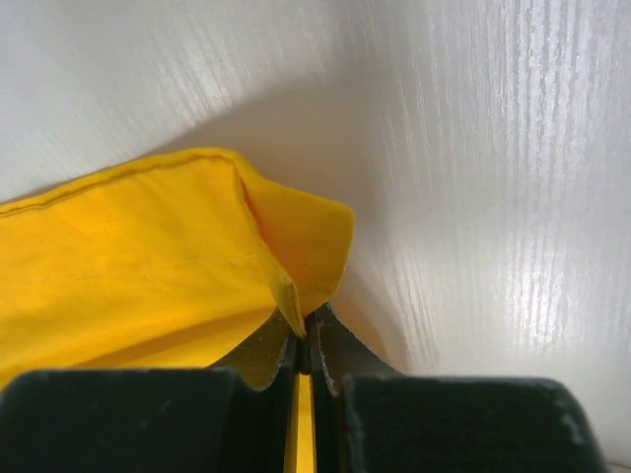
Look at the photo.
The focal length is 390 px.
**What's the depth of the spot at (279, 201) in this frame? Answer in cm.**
13.8 cm.

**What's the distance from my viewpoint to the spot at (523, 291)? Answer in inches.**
6.0 in.

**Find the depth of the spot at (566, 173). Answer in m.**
0.117 m.

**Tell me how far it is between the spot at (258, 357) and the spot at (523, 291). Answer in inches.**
4.6 in.

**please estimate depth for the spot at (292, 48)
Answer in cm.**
10.9 cm.

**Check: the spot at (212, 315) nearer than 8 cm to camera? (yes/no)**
No.

